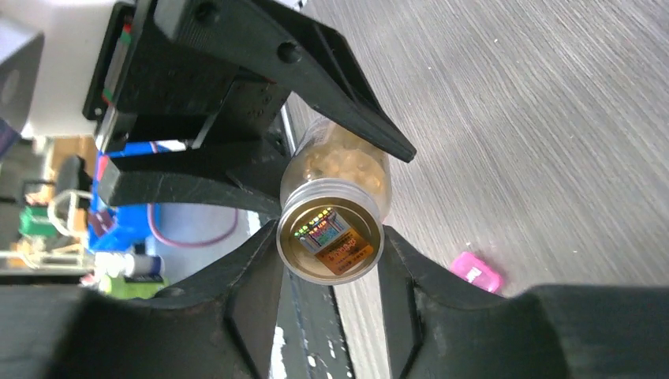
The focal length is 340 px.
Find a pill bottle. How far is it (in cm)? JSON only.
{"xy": [335, 181], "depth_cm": 12.8}
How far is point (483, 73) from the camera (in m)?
0.348
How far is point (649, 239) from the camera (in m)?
0.245
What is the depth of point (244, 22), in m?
0.115
